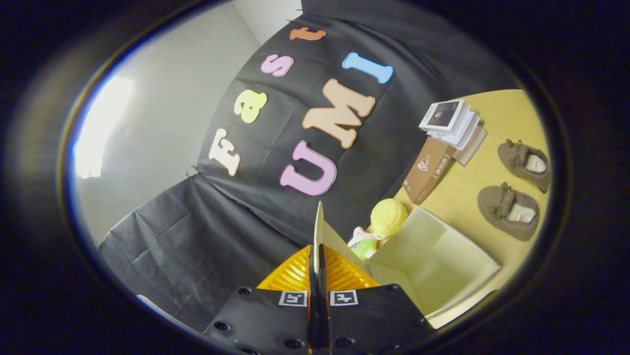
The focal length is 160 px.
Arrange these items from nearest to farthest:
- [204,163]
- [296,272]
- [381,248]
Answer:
[296,272] < [381,248] < [204,163]

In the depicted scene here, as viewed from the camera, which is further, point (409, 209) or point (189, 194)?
point (189, 194)

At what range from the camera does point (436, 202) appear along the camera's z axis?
0.439 metres

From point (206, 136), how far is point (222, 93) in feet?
1.305

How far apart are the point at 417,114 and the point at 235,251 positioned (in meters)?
1.401

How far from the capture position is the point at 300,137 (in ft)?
2.875

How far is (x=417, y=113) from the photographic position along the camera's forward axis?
72.2cm

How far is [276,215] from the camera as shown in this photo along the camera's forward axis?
101.9 centimetres

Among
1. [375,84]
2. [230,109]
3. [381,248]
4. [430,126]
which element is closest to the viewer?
[381,248]

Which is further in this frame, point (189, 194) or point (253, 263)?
point (189, 194)

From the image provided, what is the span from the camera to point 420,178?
537mm

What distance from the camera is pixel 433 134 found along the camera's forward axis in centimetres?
52.2

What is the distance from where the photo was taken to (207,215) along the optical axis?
2.847 feet

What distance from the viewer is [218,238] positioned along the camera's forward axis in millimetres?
795

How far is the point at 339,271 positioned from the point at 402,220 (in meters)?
0.536

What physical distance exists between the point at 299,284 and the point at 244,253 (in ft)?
3.036

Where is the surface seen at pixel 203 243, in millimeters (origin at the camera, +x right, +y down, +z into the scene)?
(-692, 413, 724)

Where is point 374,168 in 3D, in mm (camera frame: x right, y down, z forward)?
(314, -97, 871)

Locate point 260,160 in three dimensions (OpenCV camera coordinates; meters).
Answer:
(-0.365, -0.167, 0.951)

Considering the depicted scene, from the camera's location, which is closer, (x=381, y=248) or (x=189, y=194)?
(x=381, y=248)

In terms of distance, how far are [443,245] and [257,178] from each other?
1025mm

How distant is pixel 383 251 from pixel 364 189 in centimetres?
58.8

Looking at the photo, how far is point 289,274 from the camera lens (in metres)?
0.089
